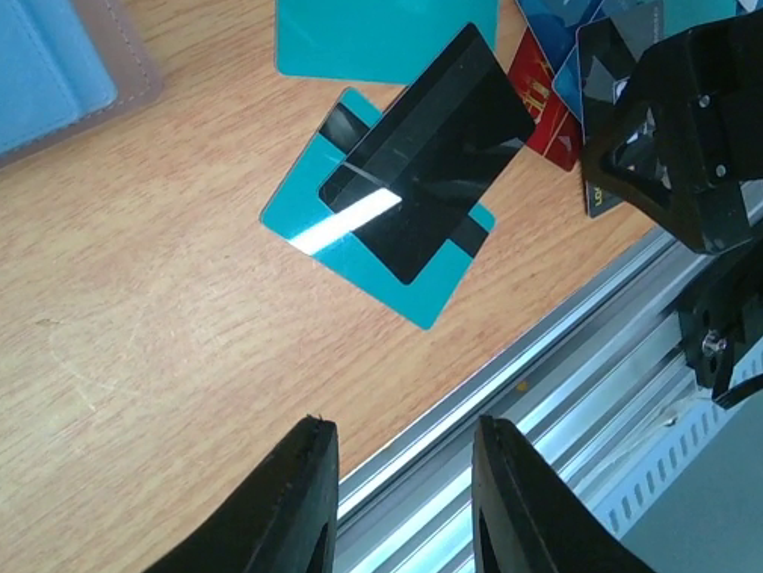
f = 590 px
Query: If this photo were flipped top-to-bottom, on which side would the red card seen at <555, 139> appear, right or left?
Result: right
Query: If this photo were flipped horizontally, would the red card seen at <555, 139> appear on the left or right side of the gripper?
Result: left
